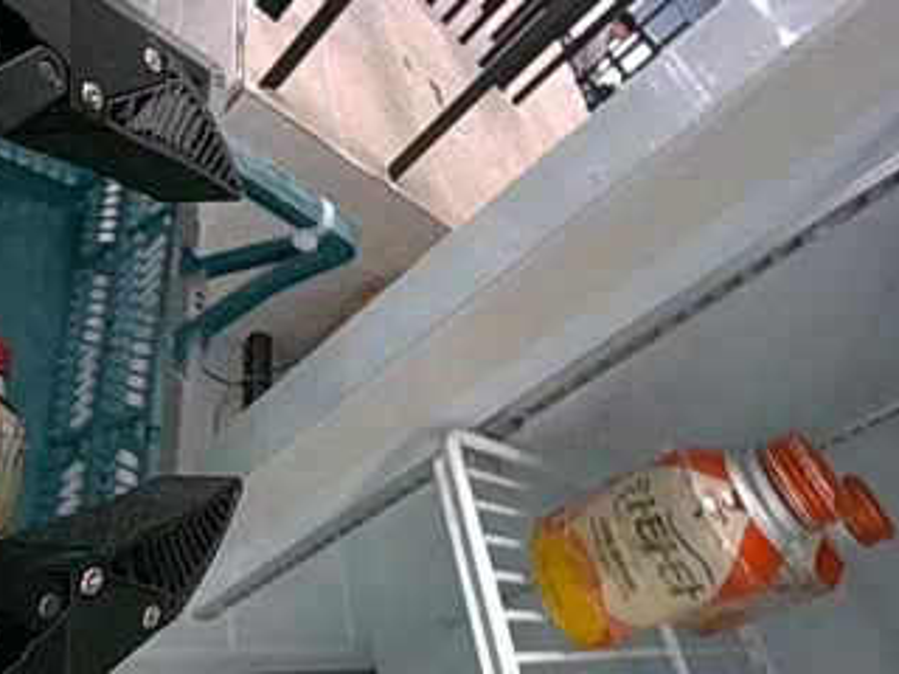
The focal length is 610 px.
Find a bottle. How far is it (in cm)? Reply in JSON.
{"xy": [667, 551], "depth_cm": 24.2}
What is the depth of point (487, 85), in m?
1.133
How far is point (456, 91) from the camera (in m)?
1.892
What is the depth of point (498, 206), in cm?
25.4
